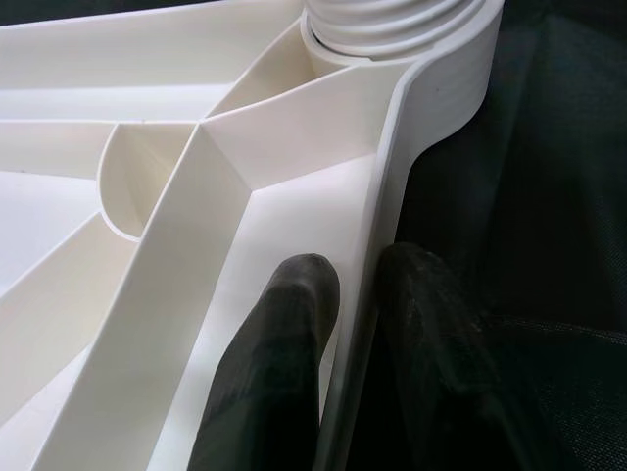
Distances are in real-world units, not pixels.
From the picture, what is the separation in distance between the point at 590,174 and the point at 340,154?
0.08m

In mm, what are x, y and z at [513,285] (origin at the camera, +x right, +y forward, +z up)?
(54, 110, -13)

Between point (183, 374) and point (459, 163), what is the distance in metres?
0.12

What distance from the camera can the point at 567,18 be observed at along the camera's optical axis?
5.89 inches

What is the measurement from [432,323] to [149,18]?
181mm

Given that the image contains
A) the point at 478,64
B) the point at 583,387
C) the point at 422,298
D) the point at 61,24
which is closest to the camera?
the point at 422,298

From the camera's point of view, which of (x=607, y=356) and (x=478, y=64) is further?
(x=478, y=64)

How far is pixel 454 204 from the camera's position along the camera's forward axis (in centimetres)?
12.7

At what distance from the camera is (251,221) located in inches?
6.05

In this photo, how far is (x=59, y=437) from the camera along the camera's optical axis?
0.316 ft

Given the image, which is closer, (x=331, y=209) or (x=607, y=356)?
(x=607, y=356)

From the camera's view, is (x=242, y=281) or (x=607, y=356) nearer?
(x=607, y=356)

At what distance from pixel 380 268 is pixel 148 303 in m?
0.07

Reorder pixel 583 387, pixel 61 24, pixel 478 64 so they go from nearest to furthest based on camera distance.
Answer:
pixel 583 387 → pixel 478 64 → pixel 61 24

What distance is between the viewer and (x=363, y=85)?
0.366ft

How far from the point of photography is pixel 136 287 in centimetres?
11.5

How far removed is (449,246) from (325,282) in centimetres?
5.3

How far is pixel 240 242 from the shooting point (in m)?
0.15

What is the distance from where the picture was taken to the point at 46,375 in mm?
143

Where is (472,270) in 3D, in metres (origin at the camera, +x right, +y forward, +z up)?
(0.045, 0.115, -0.009)

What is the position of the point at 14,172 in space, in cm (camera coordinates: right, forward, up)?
(-16.5, 21.2, 3.6)

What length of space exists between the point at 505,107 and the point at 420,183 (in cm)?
4.2

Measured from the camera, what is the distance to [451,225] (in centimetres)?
12.4
